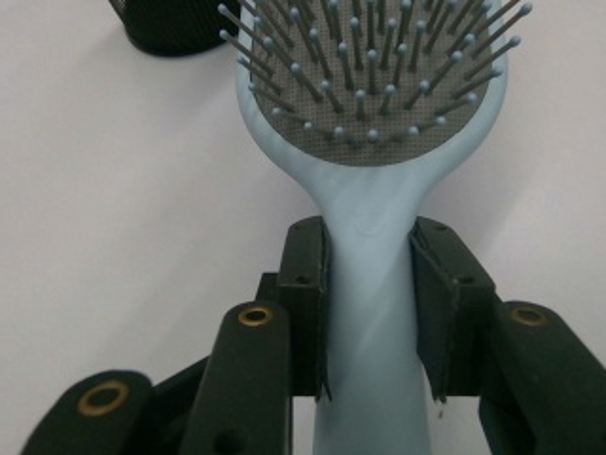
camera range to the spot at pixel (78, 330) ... 0.161 meters.
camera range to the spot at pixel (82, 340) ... 0.159 meters.
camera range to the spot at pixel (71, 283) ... 0.171 meters.
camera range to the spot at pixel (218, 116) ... 0.197 meters.
